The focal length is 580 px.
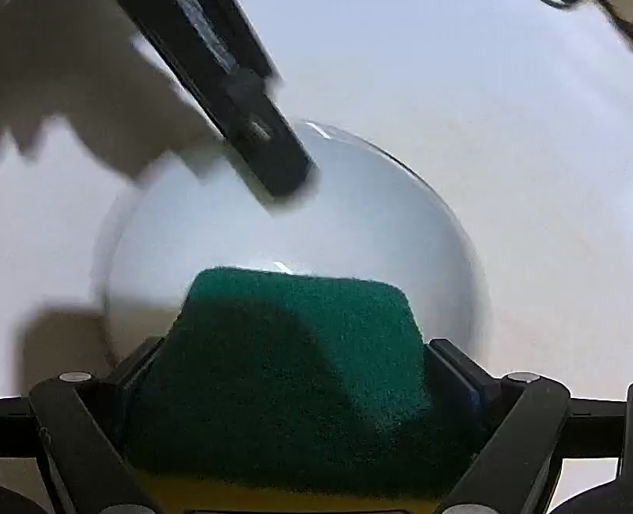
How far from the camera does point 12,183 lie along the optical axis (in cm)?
22.1

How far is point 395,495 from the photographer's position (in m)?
0.103

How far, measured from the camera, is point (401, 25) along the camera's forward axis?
1.007 feet

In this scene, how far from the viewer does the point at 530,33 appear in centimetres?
33.1

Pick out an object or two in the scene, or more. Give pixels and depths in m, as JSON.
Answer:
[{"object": "green scouring sponge", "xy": [298, 372], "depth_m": 0.119}]

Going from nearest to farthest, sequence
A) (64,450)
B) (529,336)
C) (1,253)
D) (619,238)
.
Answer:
(64,450) → (1,253) → (529,336) → (619,238)

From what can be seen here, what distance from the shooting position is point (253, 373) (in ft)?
0.385

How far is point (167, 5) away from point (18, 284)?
145mm

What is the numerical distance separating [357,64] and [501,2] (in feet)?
0.420

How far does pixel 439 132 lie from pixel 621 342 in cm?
13.8

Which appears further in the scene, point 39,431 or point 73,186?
point 73,186

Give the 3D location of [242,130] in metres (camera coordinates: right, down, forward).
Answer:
(-0.019, -0.033, 0.149)

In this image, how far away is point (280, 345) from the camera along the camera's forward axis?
124 mm

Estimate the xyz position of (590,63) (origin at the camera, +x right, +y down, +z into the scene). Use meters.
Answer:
(0.177, -0.121, 0.332)

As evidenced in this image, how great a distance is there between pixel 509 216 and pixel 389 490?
19.3cm

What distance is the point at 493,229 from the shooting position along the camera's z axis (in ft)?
0.862

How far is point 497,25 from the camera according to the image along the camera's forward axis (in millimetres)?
326

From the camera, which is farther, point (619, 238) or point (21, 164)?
point (619, 238)
